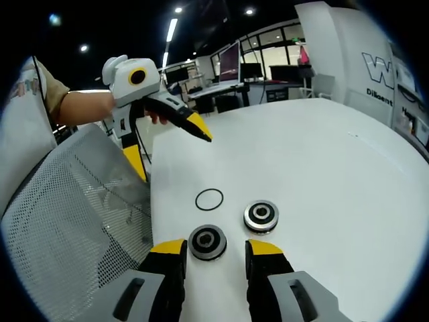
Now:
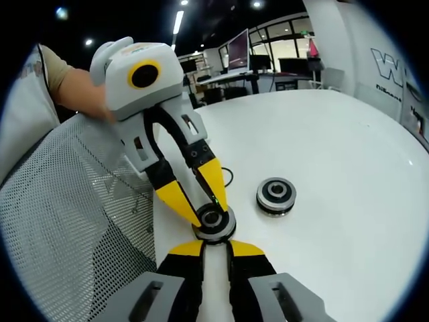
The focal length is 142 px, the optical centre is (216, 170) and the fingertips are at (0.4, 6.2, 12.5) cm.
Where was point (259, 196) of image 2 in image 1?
[246, 218]
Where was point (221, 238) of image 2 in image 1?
[214, 256]
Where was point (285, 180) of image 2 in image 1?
[270, 202]
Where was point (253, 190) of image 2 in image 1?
[241, 210]
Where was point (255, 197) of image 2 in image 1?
[243, 218]
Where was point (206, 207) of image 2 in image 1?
[201, 229]
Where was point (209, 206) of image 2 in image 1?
[203, 228]
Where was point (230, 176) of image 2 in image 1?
[221, 197]
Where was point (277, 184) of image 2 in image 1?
[261, 207]
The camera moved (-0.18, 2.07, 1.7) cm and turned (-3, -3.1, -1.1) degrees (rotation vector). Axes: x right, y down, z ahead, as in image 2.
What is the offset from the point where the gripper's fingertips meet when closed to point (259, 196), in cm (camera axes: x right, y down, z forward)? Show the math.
Same point in image 1: (246, 218)
Lens distortion: too large to triangulate
Depth by eye: about 13.5 cm
Right of the camera: about 4.3 cm
Down from the camera: about 2.7 cm
Offset = (right, down, depth) - fingertips = (4.3, 2.7, 13.5) - (0.4, 6.2, 12.5) = (3.9, -3.5, 1.0) cm
If I closed now, would that point be between the fingertips? no
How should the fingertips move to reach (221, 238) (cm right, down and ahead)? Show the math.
Same point in image 1: (214, 256)
Lens distortion: too large to triangulate
Depth by eye: about 11.5 cm
Right of the camera: about 0.5 cm
Down from the camera: about 6.0 cm
Offset = (right, down, depth) - fingertips = (0.5, 6.0, 11.5) - (0.4, 6.2, 12.5) = (0.1, -0.2, -1.0) cm
If I closed now, would that point be between the fingertips? yes
